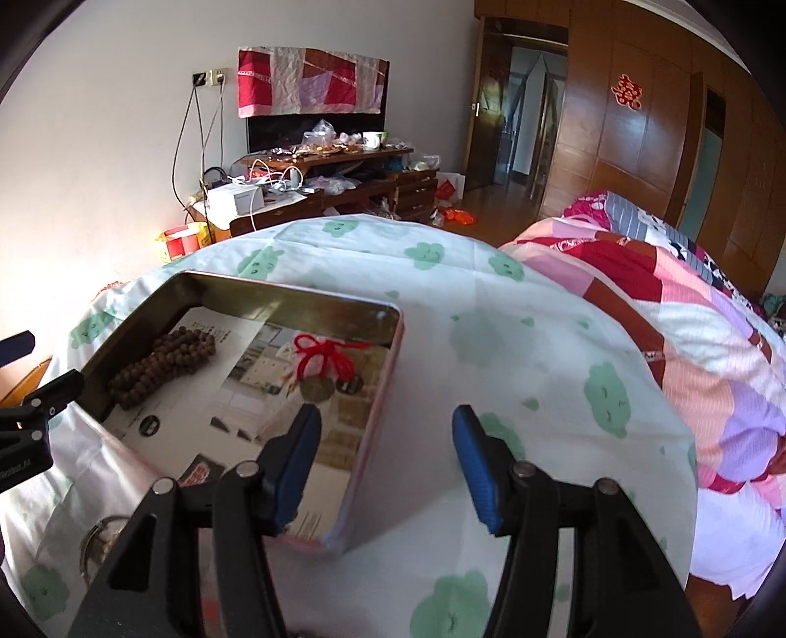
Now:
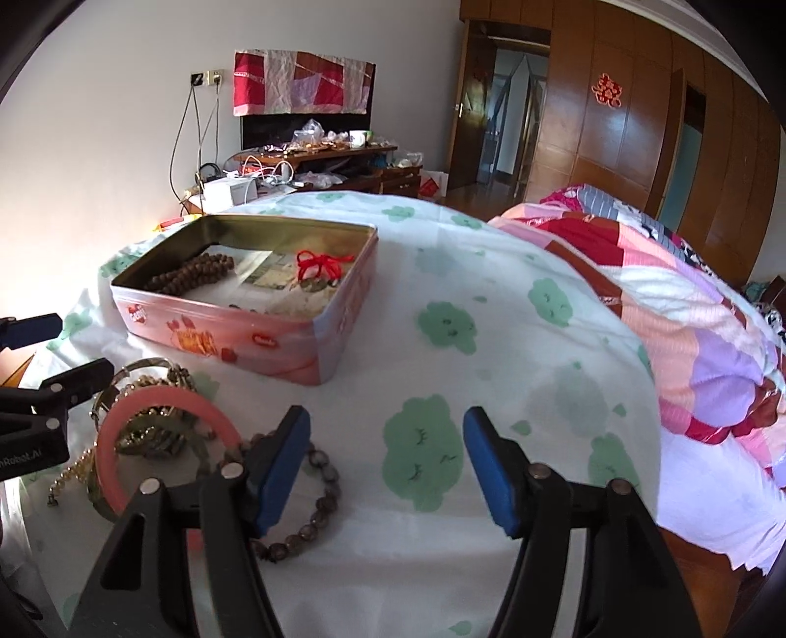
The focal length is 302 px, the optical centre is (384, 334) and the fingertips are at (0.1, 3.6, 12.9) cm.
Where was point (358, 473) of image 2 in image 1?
out of view
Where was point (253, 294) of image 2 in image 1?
[241, 400]
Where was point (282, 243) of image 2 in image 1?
[277, 311]
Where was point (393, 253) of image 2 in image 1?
[420, 325]
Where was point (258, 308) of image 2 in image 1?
[248, 429]
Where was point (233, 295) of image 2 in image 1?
[215, 400]
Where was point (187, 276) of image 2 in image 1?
[158, 371]
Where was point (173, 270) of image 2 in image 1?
[142, 357]
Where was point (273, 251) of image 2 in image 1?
[266, 322]
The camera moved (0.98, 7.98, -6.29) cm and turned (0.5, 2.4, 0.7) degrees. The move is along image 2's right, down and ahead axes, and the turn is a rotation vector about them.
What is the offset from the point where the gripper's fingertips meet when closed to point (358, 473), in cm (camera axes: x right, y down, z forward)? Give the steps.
In image 1: out of view, so can't triangulate
Estimated depth ~ 13.3 cm
Right of the camera ~ -1.2 cm
Down from the camera ~ 6.6 cm
Offset = (right, down, depth) - fingertips = (-1.2, 6.6, 13.3) - (0.1, 3.6, 12.9) = (-1.3, 3.0, 0.4) cm
Is that point where the fingertips would close? no
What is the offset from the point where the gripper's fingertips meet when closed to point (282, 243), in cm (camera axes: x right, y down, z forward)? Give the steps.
In image 1: (277, 311)
Lens distortion: too large to triangulate
Estimated depth ~ 28.3 cm
Right of the camera ~ -10.3 cm
Down from the camera ~ -9.2 cm
Offset = (right, down, depth) - fingertips = (-10.3, -9.2, 28.3) - (0.1, 3.6, 12.9) = (-10.4, -12.8, 15.4) cm
Is that point where the fingertips would close? no
